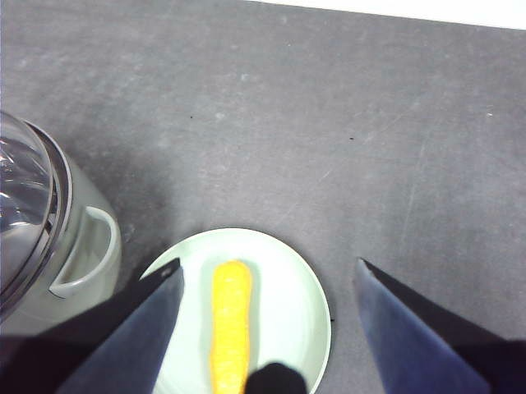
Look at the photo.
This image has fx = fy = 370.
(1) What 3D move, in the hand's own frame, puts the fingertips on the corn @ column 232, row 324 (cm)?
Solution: left 3.4, down 16.0, forward 15.8
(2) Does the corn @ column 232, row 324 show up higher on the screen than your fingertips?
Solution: no
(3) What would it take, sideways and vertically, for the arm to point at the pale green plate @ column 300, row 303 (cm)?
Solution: right 3.2, down 16.8
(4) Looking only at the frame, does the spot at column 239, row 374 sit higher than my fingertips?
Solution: no
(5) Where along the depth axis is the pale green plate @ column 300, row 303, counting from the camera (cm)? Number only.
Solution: 38.0
